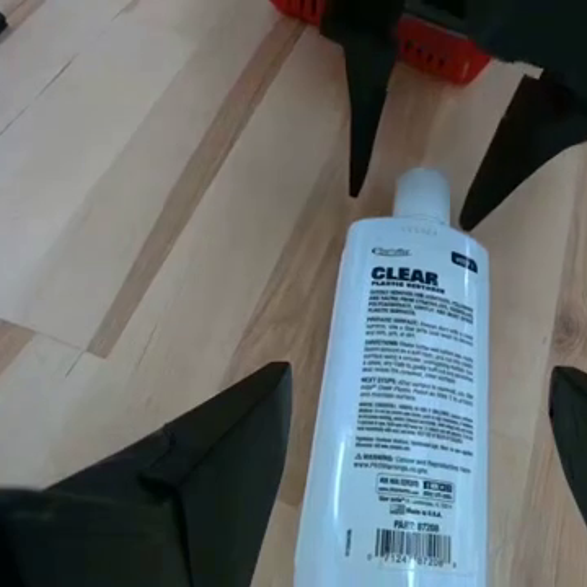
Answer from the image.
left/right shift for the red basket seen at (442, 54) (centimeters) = 2.9 right
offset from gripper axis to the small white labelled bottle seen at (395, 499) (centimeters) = 0.3 left, then 7.2 down
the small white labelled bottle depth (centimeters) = 17.9
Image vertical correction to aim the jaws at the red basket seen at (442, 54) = up
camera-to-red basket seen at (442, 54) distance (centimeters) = 29.8
